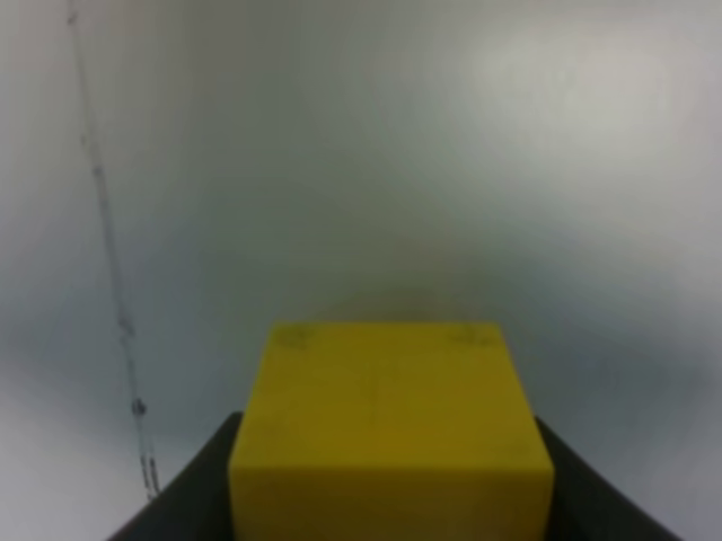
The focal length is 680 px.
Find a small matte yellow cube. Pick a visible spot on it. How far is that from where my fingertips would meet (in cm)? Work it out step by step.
Where the fingertips would meet: pixel (386, 441), depth ≈ 12.4 cm
Small matte yellow cube: pixel (389, 440), depth ≈ 10.1 cm
Ahead = object depth - fingertip depth = 10.1 - 12.4 = -2.3 cm
Right of the fingertips ≈ 0.0 cm
Down from the fingertips ≈ -0.6 cm
Straight-line distance = sqrt(ahead^2 + right^2 + down^2) = sqrt((-2.3)^2 + 0.0^2 + (-0.6)^2) = 2.4 cm
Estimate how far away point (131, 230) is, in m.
0.146
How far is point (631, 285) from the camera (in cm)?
14.4
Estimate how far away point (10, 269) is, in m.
0.153
